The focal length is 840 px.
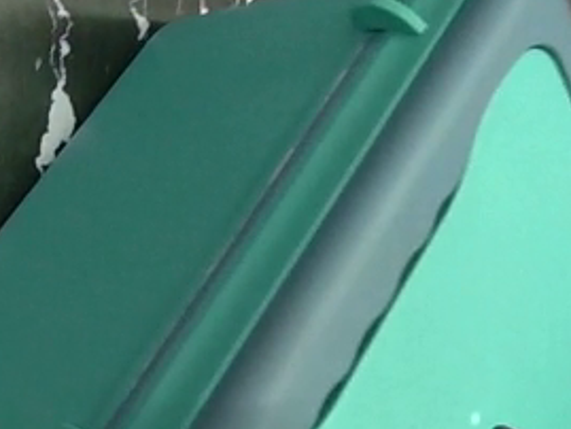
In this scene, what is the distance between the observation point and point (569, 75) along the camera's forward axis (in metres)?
0.24

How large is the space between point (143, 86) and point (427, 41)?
0.11 meters

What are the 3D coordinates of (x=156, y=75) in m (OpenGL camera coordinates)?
(-0.044, 0.046, -0.288)

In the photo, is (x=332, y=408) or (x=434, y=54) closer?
(x=332, y=408)

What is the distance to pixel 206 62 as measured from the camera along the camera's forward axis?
271 mm

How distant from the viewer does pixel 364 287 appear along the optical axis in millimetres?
186

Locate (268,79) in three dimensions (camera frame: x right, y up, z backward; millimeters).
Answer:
(-5, 37, -238)

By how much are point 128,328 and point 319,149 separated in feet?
0.20

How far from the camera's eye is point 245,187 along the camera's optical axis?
0.684 ft

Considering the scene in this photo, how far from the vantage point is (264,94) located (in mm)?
233

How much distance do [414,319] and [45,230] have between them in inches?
4.72

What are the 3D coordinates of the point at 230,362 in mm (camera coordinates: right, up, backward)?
(-12, -31, -174)

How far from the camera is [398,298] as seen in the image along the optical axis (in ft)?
0.63

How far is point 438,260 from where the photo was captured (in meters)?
0.20

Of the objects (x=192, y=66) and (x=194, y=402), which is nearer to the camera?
(x=194, y=402)

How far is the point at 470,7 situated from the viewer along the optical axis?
0.22m

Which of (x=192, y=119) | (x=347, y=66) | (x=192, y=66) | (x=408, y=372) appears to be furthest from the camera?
(x=192, y=66)

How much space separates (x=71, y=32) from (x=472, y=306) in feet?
0.57

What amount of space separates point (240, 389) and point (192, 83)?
0.12m

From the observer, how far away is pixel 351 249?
0.610 ft

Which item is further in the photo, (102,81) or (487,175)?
(102,81)

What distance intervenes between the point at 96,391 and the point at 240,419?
3.8 cm

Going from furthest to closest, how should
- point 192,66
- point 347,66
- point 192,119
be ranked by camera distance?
point 192,66, point 192,119, point 347,66
